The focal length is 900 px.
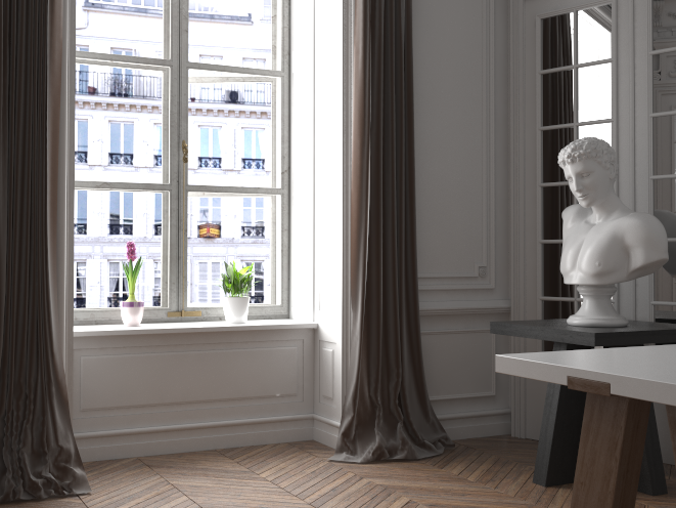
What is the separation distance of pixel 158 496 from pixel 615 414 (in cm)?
221

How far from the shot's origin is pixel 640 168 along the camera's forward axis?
4.91 meters

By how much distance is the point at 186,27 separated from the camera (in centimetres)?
533

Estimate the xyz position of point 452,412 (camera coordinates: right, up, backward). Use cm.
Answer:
(68, -94, -541)

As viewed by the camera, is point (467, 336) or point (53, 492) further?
point (467, 336)

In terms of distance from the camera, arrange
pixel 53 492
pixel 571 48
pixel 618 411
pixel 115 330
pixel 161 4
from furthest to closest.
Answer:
pixel 161 4 > pixel 571 48 > pixel 115 330 > pixel 53 492 > pixel 618 411

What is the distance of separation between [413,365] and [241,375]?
0.98 meters

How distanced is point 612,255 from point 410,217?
1231mm

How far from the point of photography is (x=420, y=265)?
5310mm

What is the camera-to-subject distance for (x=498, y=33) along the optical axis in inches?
220

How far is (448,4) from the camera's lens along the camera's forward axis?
540 cm

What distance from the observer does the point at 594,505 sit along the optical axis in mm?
2813

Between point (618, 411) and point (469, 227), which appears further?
point (469, 227)

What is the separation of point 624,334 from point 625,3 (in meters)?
1.96

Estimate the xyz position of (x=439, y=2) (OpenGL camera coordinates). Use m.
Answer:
(0.60, 1.50, -5.37)

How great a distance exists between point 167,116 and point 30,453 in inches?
86.9

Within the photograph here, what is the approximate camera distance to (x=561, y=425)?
4357 mm

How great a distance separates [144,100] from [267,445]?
4063mm

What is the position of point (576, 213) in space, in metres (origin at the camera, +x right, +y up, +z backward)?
(1.21, 0.21, -4.62)

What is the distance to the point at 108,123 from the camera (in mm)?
7997

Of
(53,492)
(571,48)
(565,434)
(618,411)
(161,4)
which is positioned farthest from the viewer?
(161,4)

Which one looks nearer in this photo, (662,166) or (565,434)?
(565,434)

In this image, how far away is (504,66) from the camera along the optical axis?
560cm
